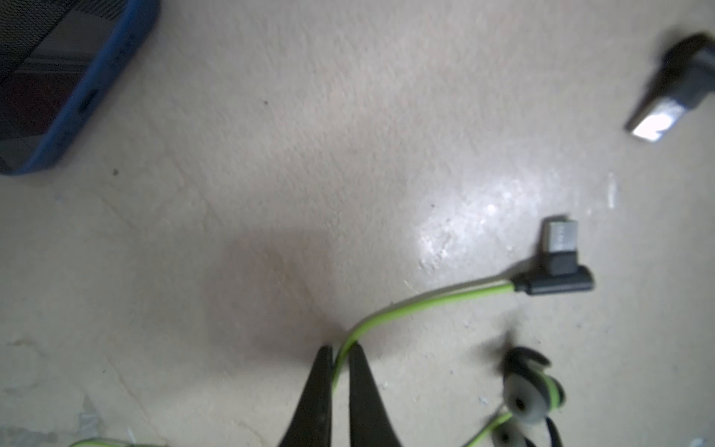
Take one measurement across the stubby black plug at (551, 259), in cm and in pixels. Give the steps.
Real span: about 2.2 cm
Endpoints: (548, 220), (554, 293)
Apparent span = sqrt((554 - 548)^2 + (293 - 220)^2) = 73 px
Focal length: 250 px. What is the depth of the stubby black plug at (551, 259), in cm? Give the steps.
Depth = focal length * real span / apparent span = 250 * 2.2 / 73 = 7.5 cm
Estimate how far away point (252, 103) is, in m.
0.071
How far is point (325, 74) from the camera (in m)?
0.067
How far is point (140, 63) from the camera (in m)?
0.069
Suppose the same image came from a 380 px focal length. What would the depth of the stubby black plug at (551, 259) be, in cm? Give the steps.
Depth = focal length * real span / apparent span = 380 * 2.2 / 73 = 11.5 cm
